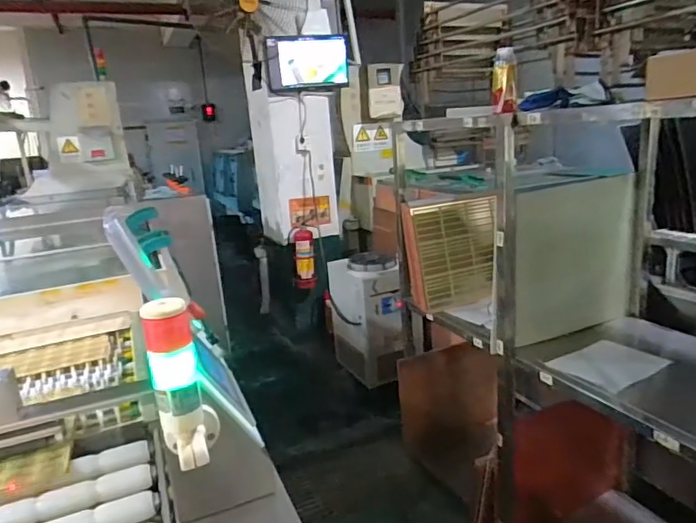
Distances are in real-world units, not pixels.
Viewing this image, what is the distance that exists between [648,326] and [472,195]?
0.794 m

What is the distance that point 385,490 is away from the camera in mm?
2120

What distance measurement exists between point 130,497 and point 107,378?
0.559m

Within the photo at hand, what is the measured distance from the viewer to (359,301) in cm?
292.8

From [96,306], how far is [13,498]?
785 millimetres

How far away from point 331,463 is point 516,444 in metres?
0.932

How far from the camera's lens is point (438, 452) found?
2358 millimetres

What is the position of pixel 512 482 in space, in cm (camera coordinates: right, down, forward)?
(57.0, 76.6, 177.1)

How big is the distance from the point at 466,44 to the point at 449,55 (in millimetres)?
82

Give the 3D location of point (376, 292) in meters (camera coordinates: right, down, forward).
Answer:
(0.161, 0.174, 2.909)

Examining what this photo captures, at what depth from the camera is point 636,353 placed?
1.661 meters

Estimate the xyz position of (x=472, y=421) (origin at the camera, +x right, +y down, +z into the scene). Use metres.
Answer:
(0.547, 0.699, 2.235)

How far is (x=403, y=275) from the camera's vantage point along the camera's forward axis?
7.266 feet

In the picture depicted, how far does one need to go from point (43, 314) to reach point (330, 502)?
150.7 cm

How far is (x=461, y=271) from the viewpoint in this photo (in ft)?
6.912

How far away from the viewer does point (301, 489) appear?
2468 mm

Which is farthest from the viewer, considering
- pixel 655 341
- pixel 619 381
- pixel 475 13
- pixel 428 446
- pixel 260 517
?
pixel 428 446

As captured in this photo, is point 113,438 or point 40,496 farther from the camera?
point 113,438

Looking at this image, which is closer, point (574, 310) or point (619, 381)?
point (619, 381)

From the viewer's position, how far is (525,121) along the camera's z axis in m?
1.342

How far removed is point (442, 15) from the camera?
5.991 ft

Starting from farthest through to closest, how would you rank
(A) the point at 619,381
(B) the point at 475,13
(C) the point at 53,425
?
(B) the point at 475,13
(A) the point at 619,381
(C) the point at 53,425
